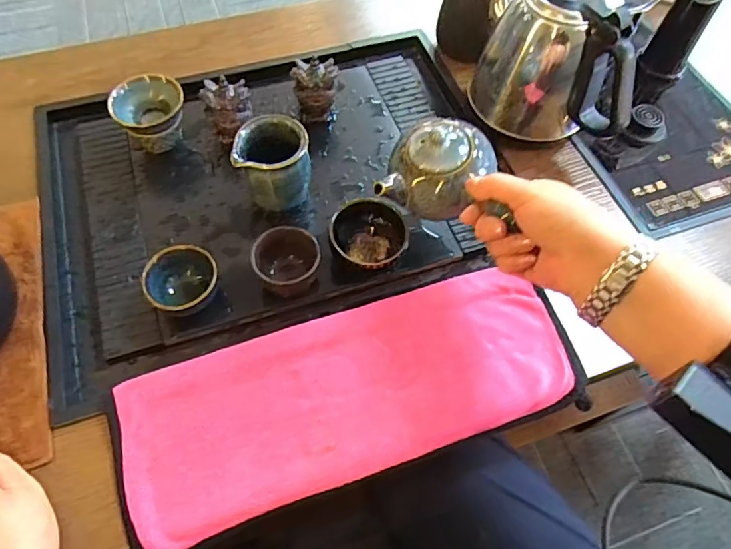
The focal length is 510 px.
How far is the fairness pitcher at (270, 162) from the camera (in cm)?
50.3
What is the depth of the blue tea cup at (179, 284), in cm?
45.3
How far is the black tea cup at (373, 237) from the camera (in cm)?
48.4
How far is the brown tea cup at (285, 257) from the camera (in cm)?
47.0
